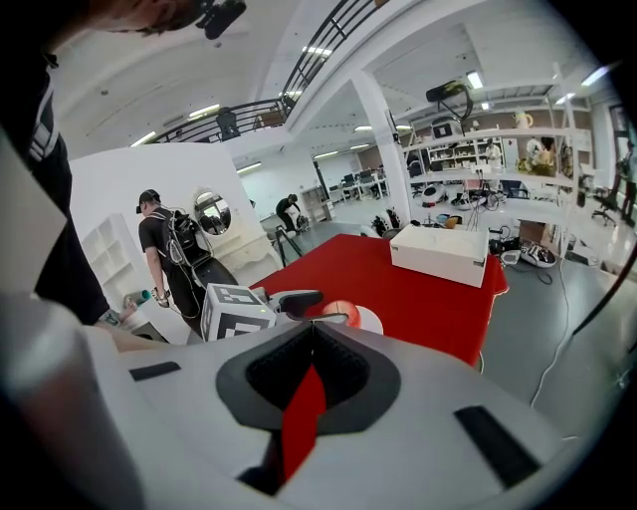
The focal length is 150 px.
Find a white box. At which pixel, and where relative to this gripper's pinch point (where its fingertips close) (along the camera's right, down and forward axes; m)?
(437,254), offset (0.287, -0.043, 0.189)

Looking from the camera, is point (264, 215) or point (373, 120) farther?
point (264, 215)

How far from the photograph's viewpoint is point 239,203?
1.856 meters

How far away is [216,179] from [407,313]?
2.298m

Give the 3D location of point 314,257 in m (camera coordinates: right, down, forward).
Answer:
(-0.014, 0.034, 0.696)

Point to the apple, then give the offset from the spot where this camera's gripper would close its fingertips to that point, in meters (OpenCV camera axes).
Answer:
(338, 310), offset (0.044, 0.050, 0.138)

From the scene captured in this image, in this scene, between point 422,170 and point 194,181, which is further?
point 422,170

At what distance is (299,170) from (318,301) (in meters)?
5.146

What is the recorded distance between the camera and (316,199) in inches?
196.29

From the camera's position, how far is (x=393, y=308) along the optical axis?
1.010 feet

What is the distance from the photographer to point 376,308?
32.8 cm

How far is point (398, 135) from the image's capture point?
1.533 metres

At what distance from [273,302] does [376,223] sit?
2.032 metres

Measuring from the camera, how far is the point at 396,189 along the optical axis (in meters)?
1.914

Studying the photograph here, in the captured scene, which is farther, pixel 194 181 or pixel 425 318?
pixel 194 181

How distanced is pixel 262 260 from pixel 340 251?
1.553m

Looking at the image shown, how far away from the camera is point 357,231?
9.508 feet

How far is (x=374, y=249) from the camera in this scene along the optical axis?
560 mm

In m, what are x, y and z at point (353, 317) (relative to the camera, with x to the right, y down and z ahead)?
(0.061, 0.111, 0.233)
